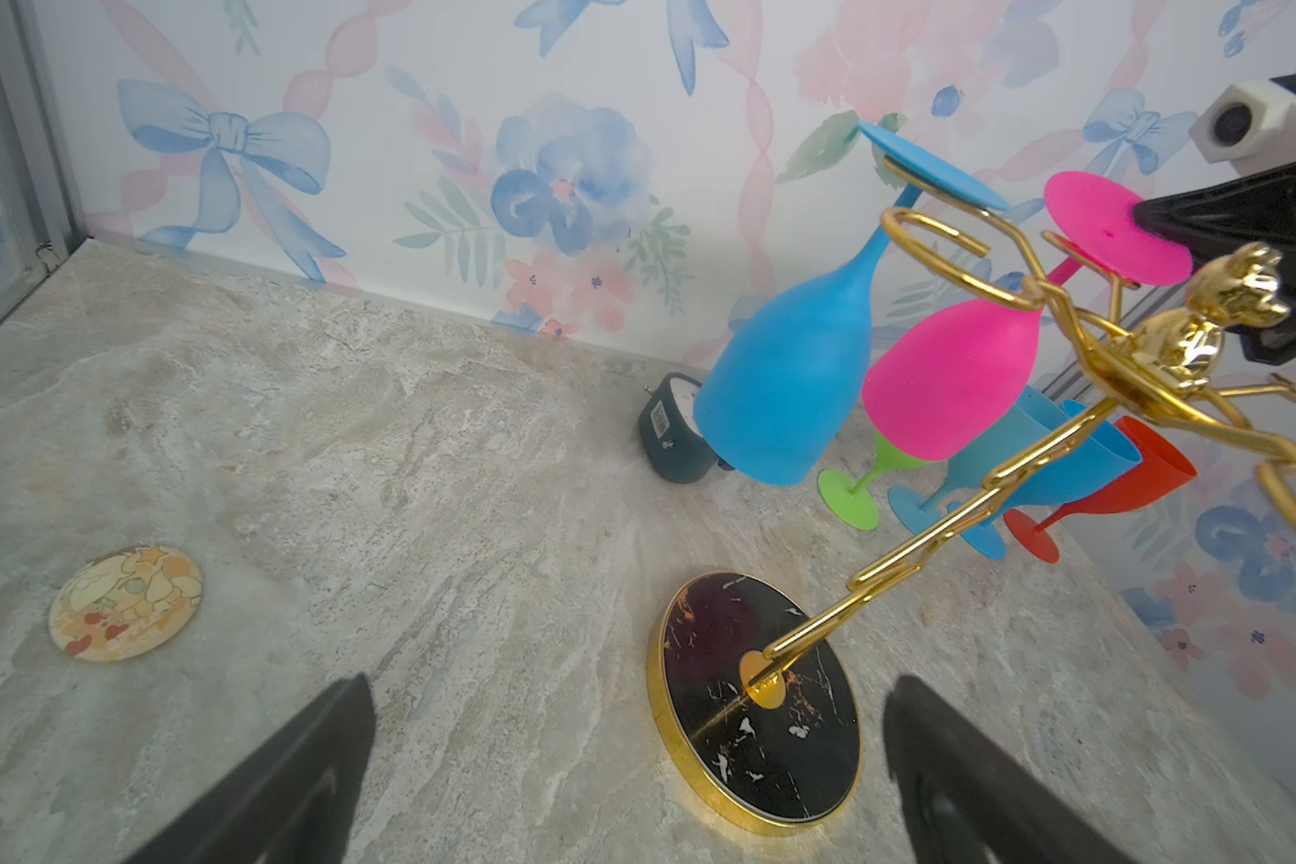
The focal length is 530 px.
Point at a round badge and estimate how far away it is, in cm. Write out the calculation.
Pixel: (128, 600)
Endpoints: (104, 558), (147, 651)
Apparent span = sqrt((147 - 104)^2 + (651 - 558)^2) = 102 px
True span ≈ 5.4 cm
Depth = focal length * true span / apparent span = 530 * 5.4 / 102 = 28.1 cm
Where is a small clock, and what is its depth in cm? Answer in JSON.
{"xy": [678, 452], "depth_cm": 47.2}
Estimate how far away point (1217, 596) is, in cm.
64.8
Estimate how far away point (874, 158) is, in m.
0.55
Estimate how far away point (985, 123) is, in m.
0.54
